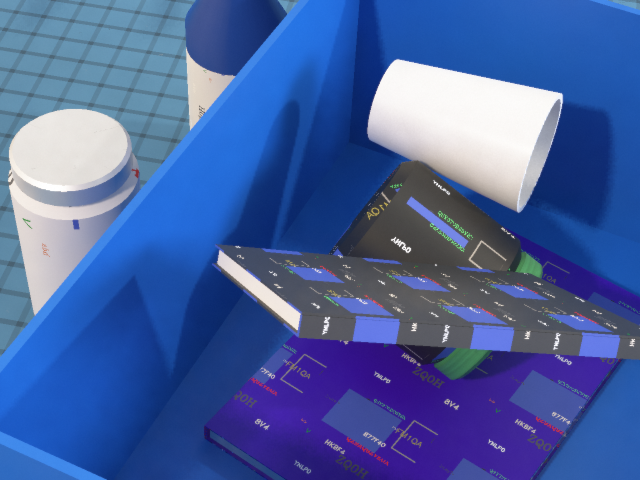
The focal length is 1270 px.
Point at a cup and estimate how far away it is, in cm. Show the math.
Position in the image: (467, 128)
Opposite edges: (441, 174), (480, 77)
Size in the image = sqrt((480 - 441)^2 + (174 - 77)^2) = 105 px
Physical size: about 5.6 cm
Depth = focal length * physical size / size in the image = 1270 * 5.6 / 105 = 67.7 cm
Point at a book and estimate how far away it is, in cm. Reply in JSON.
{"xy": [424, 304], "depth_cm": 54.4}
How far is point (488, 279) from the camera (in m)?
0.628
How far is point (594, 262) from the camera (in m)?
0.804
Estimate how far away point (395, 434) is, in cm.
69.2
